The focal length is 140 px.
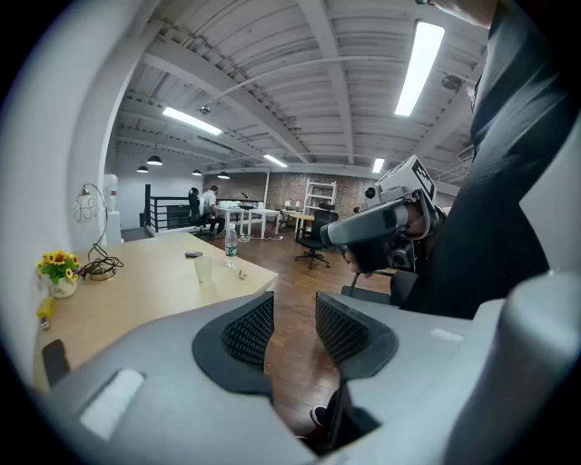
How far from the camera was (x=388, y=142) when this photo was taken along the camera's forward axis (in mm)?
2668

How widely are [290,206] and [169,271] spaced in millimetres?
4990

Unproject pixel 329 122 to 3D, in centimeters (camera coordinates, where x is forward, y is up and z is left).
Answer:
(247.7, 234.5, -81.7)

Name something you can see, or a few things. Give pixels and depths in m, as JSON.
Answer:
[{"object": "cup", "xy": [201, 271], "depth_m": 0.505}]

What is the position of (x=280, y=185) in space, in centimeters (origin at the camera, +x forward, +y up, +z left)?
(537.2, 178.5, 49.7)

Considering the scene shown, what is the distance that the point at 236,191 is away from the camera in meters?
5.612

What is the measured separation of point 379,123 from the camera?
2097 mm

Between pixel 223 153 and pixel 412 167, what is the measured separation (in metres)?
5.806

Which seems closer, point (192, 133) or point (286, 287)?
point (286, 287)

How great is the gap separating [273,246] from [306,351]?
2.585 metres

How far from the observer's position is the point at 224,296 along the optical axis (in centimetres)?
47.0

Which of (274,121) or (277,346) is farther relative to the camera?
(274,121)

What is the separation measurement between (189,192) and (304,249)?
3.049m

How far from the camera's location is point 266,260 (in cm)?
257.7

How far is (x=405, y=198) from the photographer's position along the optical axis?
13.3 centimetres

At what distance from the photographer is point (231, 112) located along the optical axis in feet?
7.638

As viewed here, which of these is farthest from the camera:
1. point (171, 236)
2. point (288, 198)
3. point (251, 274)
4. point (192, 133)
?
point (288, 198)

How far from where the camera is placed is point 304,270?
237.3 cm
